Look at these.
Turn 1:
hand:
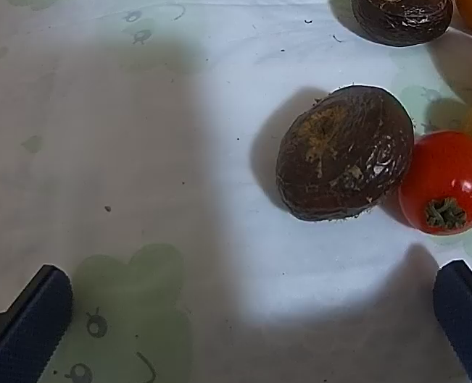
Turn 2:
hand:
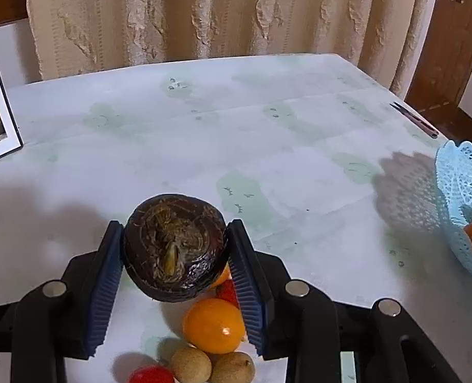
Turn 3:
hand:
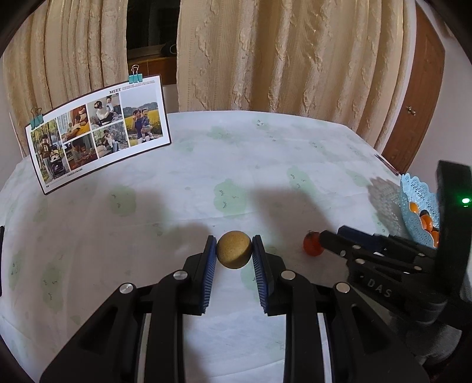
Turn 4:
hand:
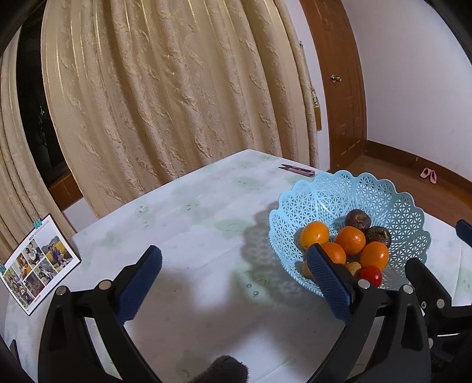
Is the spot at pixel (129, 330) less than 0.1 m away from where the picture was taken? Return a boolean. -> false
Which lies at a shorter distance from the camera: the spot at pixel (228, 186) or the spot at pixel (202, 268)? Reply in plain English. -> Of the spot at pixel (228, 186) and the spot at pixel (202, 268), the camera is closer to the spot at pixel (202, 268).
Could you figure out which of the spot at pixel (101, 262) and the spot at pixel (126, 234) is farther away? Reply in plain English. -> Comparing the spot at pixel (126, 234) and the spot at pixel (101, 262), the more distant object is the spot at pixel (126, 234).
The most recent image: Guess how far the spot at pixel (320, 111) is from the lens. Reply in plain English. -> Seen from the camera, the spot at pixel (320, 111) lies at a depth of 1.109 m.
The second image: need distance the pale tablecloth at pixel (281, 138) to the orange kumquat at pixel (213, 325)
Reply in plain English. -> The distance from the pale tablecloth at pixel (281, 138) to the orange kumquat at pixel (213, 325) is 0.249 m.
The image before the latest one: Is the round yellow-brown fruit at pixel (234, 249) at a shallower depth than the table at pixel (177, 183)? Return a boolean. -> true
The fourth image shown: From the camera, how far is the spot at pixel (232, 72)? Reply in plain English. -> The spot at pixel (232, 72) has a depth from the camera of 0.636 m.
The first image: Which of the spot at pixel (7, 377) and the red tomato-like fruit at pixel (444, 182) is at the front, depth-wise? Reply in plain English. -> Of the spot at pixel (7, 377) and the red tomato-like fruit at pixel (444, 182), the shallower in depth is the spot at pixel (7, 377).
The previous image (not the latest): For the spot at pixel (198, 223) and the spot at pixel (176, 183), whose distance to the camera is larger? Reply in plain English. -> Checking the spot at pixel (198, 223) against the spot at pixel (176, 183), the farther from the camera turns out to be the spot at pixel (176, 183).
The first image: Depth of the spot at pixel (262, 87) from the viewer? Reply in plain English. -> The spot at pixel (262, 87) sits 0.152 m from the camera.
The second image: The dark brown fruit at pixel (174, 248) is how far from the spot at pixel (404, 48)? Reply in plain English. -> The Euclidean distance from the spot at pixel (404, 48) to the dark brown fruit at pixel (174, 248) measures 1.145 m.
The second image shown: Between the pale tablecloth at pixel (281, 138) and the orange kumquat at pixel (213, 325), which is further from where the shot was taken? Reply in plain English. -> Comparing the orange kumquat at pixel (213, 325) with the pale tablecloth at pixel (281, 138), the object at greater depth is the pale tablecloth.
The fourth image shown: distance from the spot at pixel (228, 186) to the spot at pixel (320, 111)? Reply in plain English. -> Measured point to point, the spot at pixel (228, 186) and the spot at pixel (320, 111) are 1.101 m apart.
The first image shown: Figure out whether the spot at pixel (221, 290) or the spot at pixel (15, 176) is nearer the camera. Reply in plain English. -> Comparing how far the spot at pixel (15, 176) and the spot at pixel (221, 290) are from the camera, the nearer is the spot at pixel (221, 290).
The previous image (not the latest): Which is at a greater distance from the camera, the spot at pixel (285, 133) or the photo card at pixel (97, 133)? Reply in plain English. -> Looking at the spot at pixel (285, 133) and the photo card at pixel (97, 133), the one further back is the spot at pixel (285, 133).
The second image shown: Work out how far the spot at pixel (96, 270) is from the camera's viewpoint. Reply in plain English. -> In camera coordinates, the spot at pixel (96, 270) has a depth of 0.080 m.
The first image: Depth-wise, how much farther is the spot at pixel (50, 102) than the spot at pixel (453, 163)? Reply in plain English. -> The additional distance from the camera to the spot at pixel (50, 102), beyond the spot at pixel (453, 163), is 0.046 m.
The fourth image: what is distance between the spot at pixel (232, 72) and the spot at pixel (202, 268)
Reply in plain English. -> The 3D distance between the spot at pixel (232, 72) and the spot at pixel (202, 268) comes to 0.731 m.
